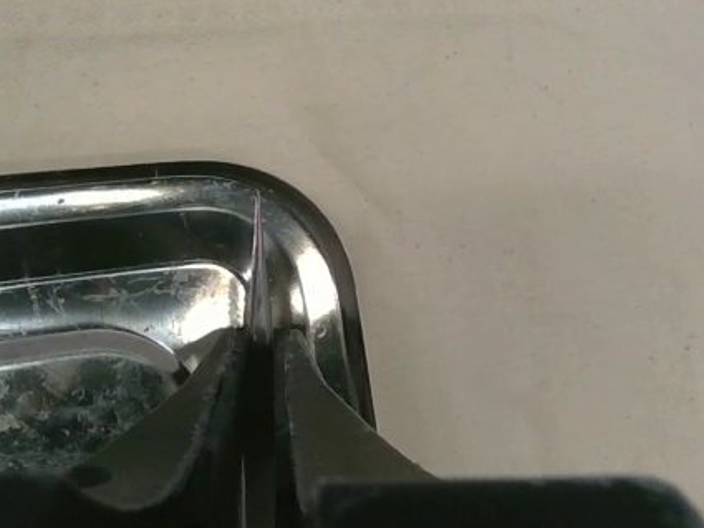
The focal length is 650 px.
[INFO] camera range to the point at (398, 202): 16.7 centimetres.
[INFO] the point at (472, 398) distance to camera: 16.9 centimetres.
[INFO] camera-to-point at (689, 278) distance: 19.4 centimetres.
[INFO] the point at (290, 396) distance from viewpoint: 10.1 centimetres.
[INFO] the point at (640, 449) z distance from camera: 18.3 centimetres.
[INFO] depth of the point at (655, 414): 18.5 centimetres.
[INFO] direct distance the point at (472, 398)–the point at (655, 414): 5.6 centimetres.
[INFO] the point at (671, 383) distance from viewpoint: 18.8 centimetres.
